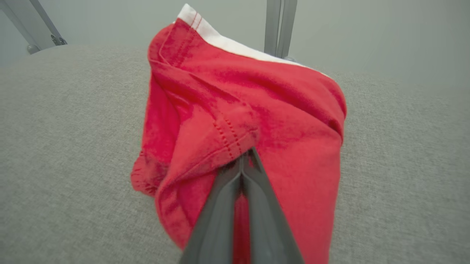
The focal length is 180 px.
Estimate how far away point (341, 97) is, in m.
0.134
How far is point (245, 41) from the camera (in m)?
0.564
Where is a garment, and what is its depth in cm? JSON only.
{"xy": [237, 99], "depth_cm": 10.6}
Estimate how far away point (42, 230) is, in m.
0.120
